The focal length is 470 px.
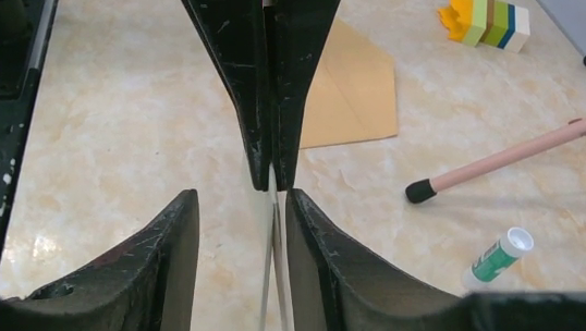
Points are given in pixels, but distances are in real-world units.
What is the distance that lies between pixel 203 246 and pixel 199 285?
0.114ft

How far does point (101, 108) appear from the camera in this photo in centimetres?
47.4

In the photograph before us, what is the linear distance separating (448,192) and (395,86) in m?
0.150

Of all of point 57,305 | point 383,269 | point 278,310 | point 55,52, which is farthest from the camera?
point 55,52

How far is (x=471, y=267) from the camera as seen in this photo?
0.419 m

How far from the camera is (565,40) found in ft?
2.274

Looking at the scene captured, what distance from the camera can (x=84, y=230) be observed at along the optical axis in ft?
1.294

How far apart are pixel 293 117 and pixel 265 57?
0.83 inches

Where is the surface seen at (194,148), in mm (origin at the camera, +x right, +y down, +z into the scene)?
(-99, -17, 465)

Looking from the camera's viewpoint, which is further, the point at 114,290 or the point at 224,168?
the point at 224,168

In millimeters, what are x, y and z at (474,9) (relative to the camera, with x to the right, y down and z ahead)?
(244, -212, 643)

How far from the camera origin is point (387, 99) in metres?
0.553

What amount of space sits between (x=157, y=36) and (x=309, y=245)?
0.513 metres

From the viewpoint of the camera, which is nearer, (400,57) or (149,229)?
(149,229)

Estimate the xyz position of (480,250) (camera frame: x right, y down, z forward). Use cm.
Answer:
(17.3, 7.8, 45.6)

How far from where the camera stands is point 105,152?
0.443 meters

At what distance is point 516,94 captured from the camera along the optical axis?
1.979ft

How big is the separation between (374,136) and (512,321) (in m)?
0.488

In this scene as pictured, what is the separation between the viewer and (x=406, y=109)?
1.806 ft

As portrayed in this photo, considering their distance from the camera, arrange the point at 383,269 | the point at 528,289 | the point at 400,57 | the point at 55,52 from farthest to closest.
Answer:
the point at 400,57, the point at 55,52, the point at 528,289, the point at 383,269

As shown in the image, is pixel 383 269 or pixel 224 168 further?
pixel 224 168

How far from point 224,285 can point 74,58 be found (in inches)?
12.36

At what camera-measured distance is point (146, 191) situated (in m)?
0.428
